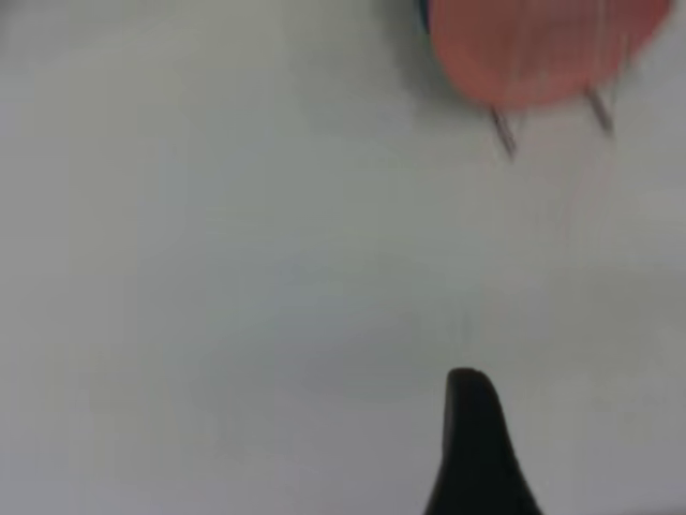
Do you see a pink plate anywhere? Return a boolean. True
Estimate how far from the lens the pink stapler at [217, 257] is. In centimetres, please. I don't see any pink stapler in this image.
